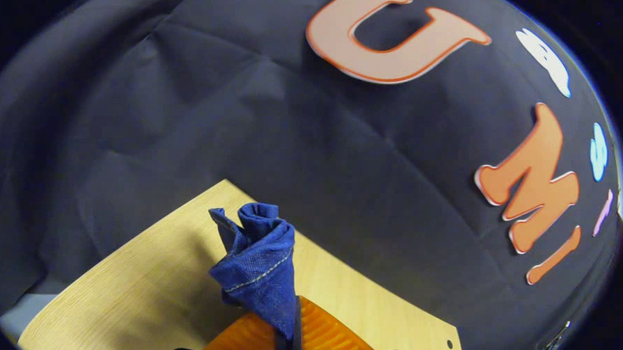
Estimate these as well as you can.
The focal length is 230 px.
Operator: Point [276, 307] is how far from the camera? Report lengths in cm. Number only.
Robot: 8.9
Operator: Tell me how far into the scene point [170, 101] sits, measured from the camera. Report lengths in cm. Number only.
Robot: 40.5
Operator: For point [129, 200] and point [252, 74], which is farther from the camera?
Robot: point [129, 200]
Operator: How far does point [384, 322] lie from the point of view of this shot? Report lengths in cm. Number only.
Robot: 43.8
